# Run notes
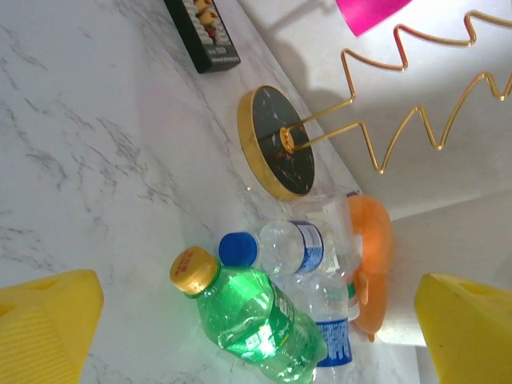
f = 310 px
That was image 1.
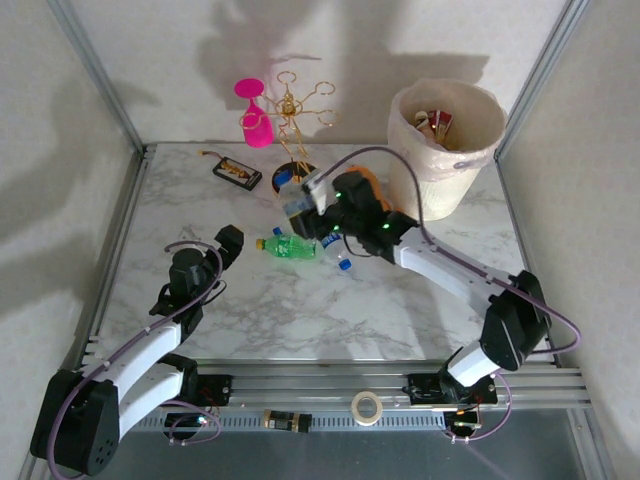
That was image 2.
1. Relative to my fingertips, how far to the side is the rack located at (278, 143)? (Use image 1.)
0.9 inches to the right
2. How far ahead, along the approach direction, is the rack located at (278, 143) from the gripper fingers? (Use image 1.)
11.8 inches
